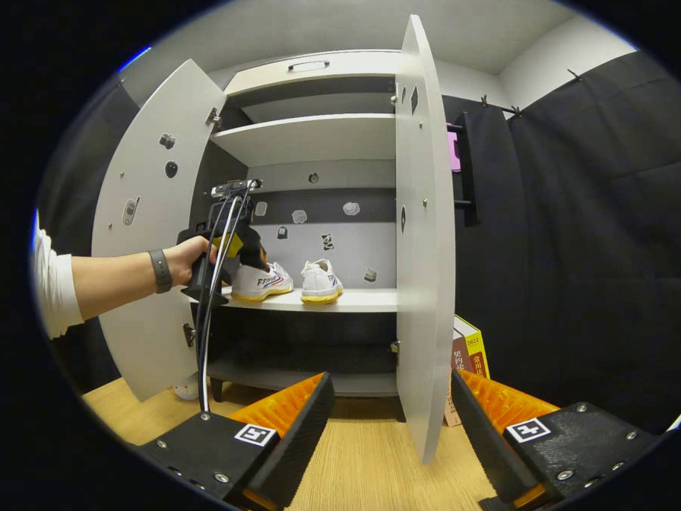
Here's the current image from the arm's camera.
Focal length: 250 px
estimated depth of the spot at (464, 103): 855 mm
d(the spot at (430, 162), the spot at (464, 103)): 1140 mm
camera-to-spot at (337, 335) distance: 652 mm
camera-to-spot at (591, 209) distance: 447 mm
